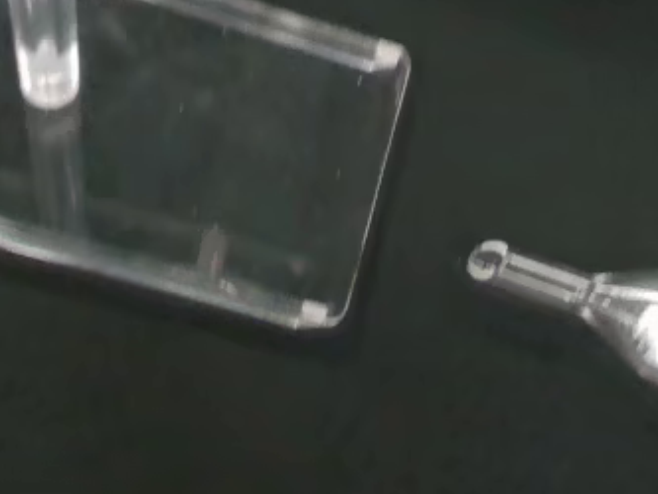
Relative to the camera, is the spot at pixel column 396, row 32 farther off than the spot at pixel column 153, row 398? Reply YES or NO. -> YES
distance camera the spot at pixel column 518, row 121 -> 38.1 centimetres
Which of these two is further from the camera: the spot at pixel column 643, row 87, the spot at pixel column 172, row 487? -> The spot at pixel column 643, row 87
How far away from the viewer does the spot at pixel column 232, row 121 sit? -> 36.4 centimetres
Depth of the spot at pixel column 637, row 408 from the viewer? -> 35.4 centimetres
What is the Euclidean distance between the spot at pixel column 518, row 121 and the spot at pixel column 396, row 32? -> 4.9 centimetres
